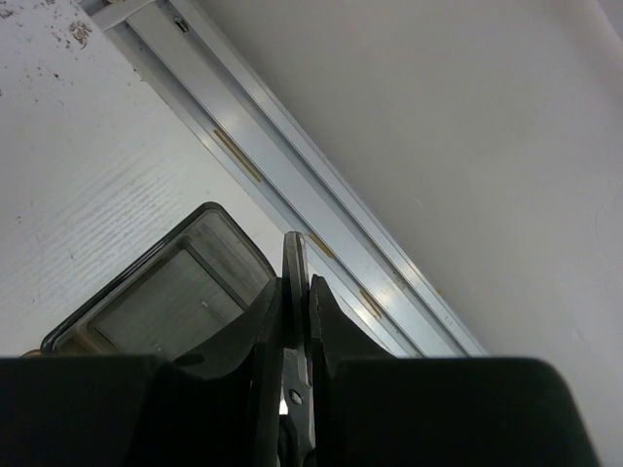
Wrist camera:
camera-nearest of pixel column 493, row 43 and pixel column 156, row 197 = pixel column 493, row 43
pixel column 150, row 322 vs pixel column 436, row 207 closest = pixel column 150, row 322
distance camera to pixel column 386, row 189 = 29.5 centimeters
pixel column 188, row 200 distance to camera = 21.9 centimeters
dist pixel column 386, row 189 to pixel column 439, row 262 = 7.8 centimeters
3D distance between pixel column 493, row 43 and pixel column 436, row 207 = 12.3 centimeters
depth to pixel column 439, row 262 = 31.8 centimeters
